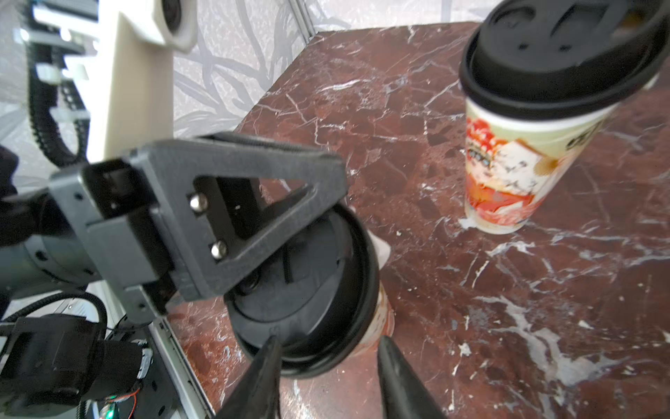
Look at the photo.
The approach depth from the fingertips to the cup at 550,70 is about 6.7 centimetres.
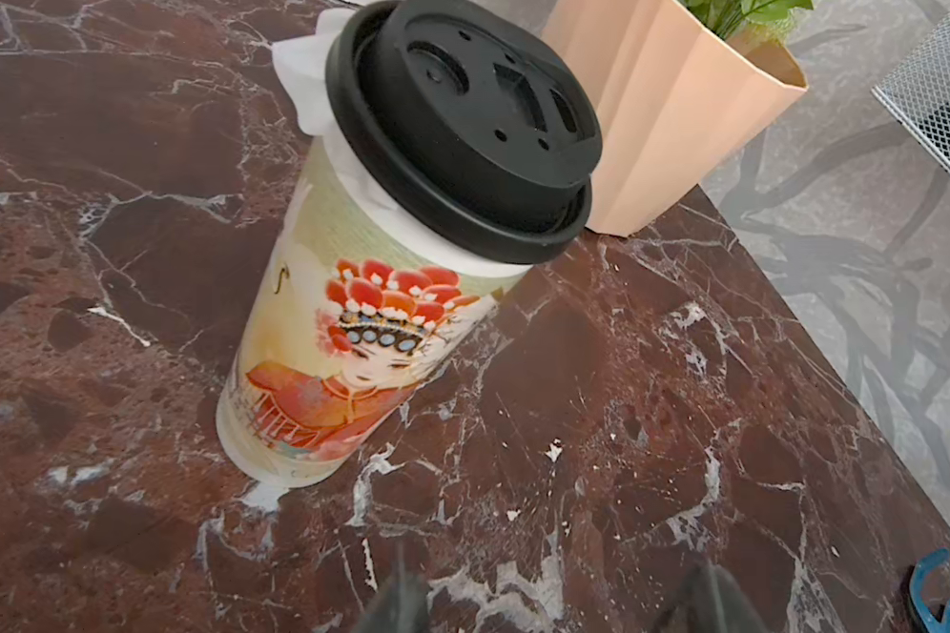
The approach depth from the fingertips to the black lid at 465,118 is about 10.3 centimetres.
